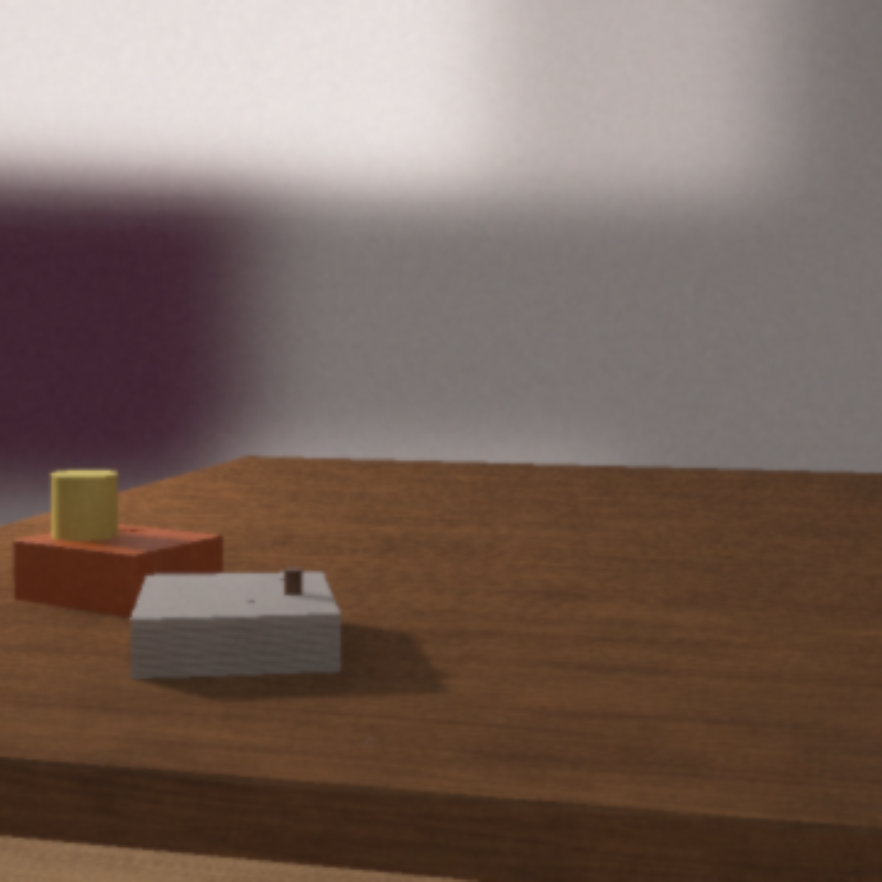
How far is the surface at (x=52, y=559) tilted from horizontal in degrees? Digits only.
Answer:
89
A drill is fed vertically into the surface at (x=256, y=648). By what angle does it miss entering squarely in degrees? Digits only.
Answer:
90
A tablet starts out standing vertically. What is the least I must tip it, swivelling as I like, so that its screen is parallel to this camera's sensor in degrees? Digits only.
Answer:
4
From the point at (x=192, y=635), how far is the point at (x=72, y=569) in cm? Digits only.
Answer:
16
